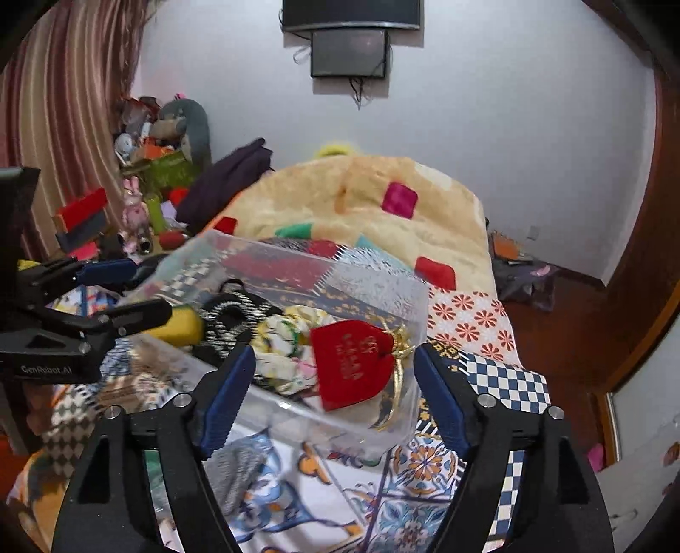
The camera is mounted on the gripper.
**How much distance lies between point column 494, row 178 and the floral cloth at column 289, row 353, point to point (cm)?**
153.5cm

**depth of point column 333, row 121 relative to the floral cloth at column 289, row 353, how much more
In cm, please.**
108.8cm

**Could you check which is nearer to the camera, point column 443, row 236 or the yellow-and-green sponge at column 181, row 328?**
The yellow-and-green sponge at column 181, row 328

